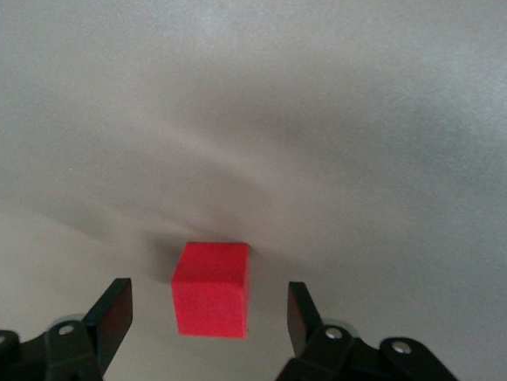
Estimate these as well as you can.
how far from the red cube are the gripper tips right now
0.023 m.
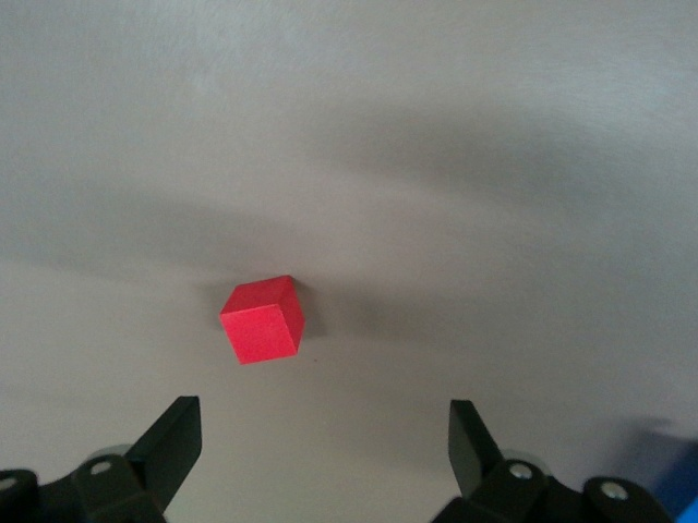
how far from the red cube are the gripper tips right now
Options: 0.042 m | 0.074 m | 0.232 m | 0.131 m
0.074 m
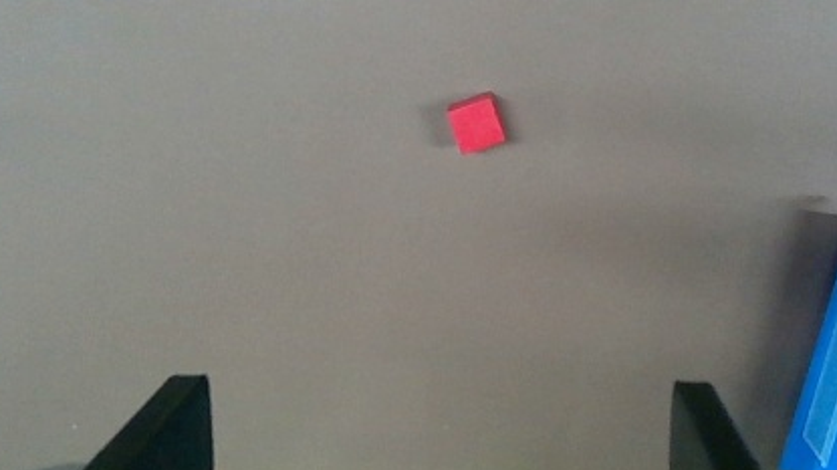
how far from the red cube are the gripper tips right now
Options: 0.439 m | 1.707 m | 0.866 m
0.439 m
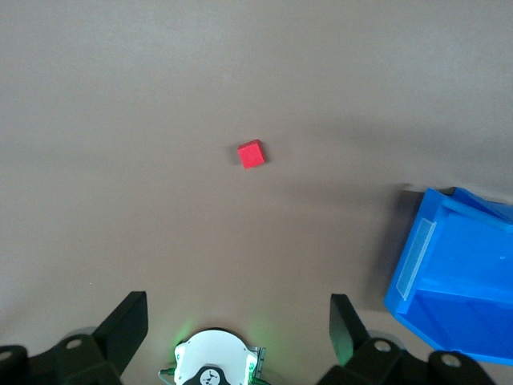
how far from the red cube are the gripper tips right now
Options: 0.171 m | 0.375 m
0.375 m
